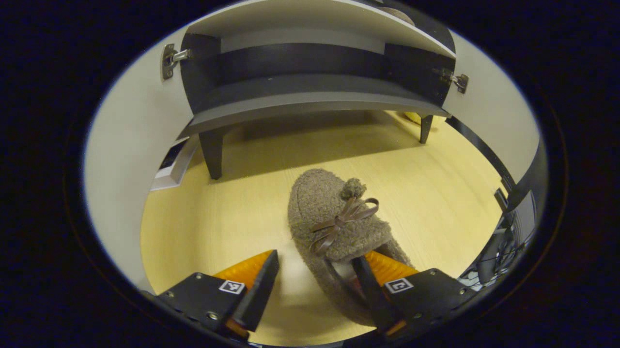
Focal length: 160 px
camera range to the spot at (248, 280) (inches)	3
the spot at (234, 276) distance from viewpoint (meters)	0.08
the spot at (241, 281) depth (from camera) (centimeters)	8
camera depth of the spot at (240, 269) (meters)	0.09
